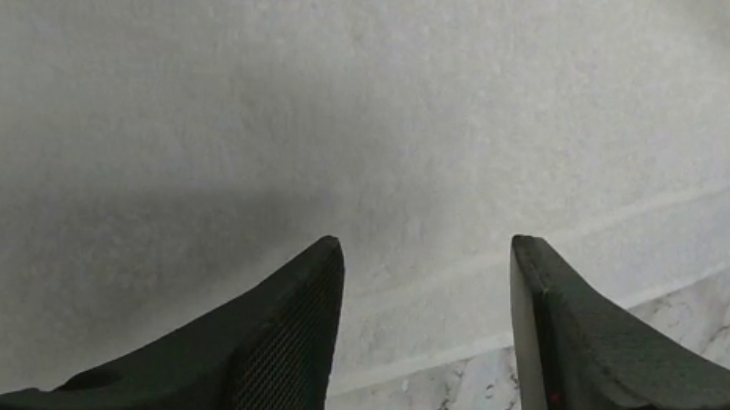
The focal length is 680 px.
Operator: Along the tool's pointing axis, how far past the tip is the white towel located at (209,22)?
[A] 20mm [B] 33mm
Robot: [A]
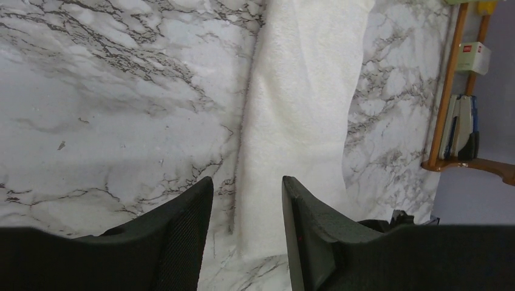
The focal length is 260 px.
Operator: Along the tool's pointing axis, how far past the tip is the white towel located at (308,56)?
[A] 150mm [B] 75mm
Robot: [A]
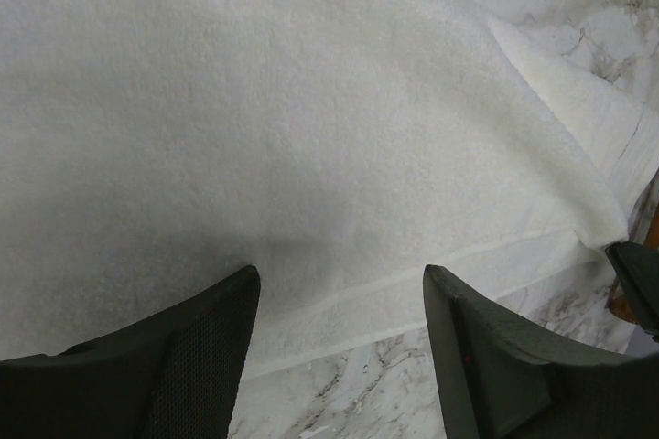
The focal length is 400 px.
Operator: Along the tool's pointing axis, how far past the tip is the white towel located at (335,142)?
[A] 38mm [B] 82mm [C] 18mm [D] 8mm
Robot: [A]
